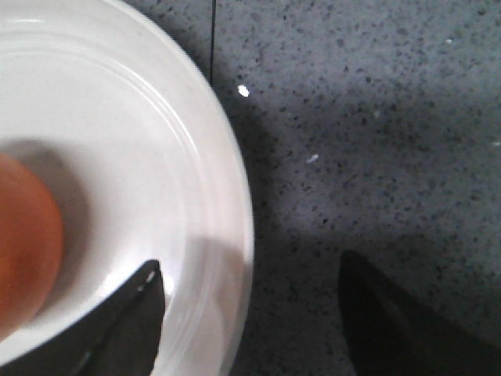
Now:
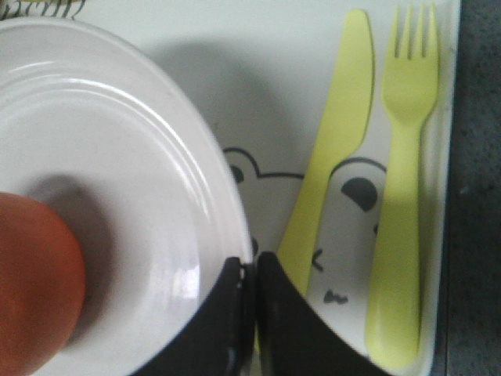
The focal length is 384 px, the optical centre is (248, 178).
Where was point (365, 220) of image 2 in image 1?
out of view
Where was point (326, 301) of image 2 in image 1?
out of view
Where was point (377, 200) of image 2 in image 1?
out of view
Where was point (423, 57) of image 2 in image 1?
out of view
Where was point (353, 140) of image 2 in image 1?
out of view
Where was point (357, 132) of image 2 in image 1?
out of view
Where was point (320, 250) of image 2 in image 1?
out of view
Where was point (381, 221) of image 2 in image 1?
out of view
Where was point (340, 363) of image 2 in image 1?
on the gripper
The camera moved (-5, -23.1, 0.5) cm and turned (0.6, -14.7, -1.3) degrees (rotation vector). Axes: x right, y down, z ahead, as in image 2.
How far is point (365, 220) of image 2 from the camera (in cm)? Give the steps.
Match in image 1: out of view, so can't triangulate
Depth ≈ 18.4 cm
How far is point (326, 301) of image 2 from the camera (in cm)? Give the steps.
Match in image 1: out of view, so can't triangulate
Depth ≈ 18.5 cm
